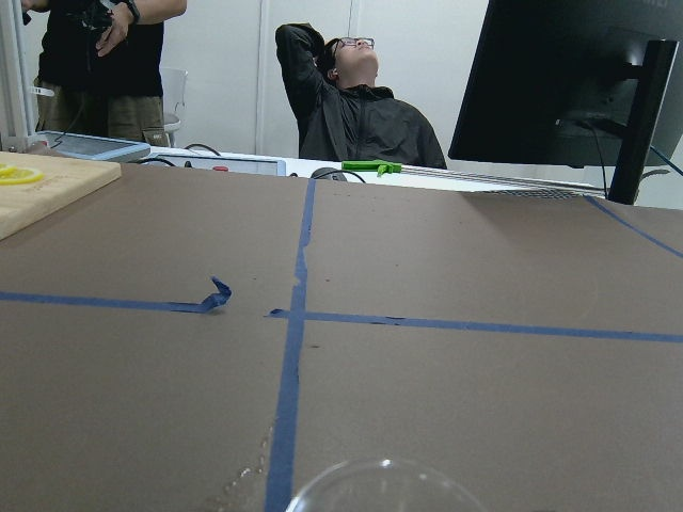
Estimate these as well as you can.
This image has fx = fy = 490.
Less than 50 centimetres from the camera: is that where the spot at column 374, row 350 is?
Yes
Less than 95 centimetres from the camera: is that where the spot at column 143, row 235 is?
Yes
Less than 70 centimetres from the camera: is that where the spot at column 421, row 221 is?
Yes
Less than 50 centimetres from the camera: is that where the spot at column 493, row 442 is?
Yes
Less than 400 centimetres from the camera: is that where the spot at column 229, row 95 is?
Yes
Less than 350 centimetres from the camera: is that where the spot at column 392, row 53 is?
Yes
